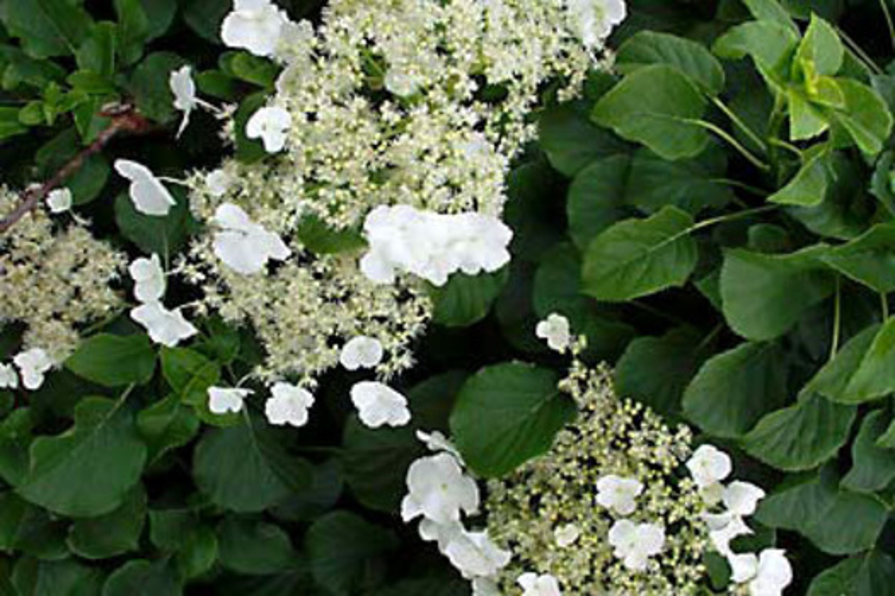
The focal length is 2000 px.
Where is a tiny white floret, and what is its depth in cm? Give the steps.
Location: (379, 404)
Opposite edges: (352, 390), (409, 419)
Apparent size = sqrt((409 - 352)^2 + (419 - 390)^2) = 64 px
Actual size: about 3.0 cm
Depth = focal length * actual size / apparent size = 2000 * 3.0 / 64 = 93.8 cm
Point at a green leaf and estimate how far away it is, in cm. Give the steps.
Location: (86, 462)
Opposite edges: (40, 504), (132, 421)
Apparent size = sqrt((132 - 40)^2 + (504 - 421)^2) = 124 px
Actual size: about 5.9 cm
Depth = focal length * actual size / apparent size = 2000 * 5.9 / 124 = 95.2 cm
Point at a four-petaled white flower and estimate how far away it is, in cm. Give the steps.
Location: (246, 242)
Opposite edges: (215, 218), (285, 259)
Apparent size = sqrt((285 - 215)^2 + (259 - 218)^2) = 81 px
Actual size: about 3.5 cm
Depth = focal length * actual size / apparent size = 2000 * 3.5 / 81 = 86.4 cm
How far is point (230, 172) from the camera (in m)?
0.91
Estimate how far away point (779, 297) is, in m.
0.90
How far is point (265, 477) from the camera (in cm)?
97.5
